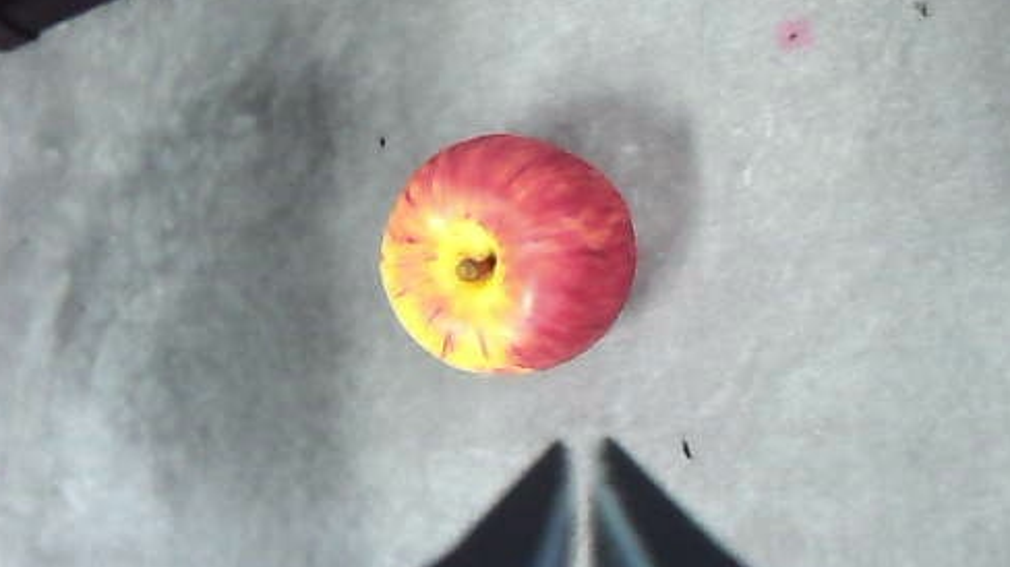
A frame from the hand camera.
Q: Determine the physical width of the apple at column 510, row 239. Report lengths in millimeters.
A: Something like 75 millimeters.
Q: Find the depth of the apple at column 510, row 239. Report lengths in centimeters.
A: I'd estimate 25.7 centimeters.
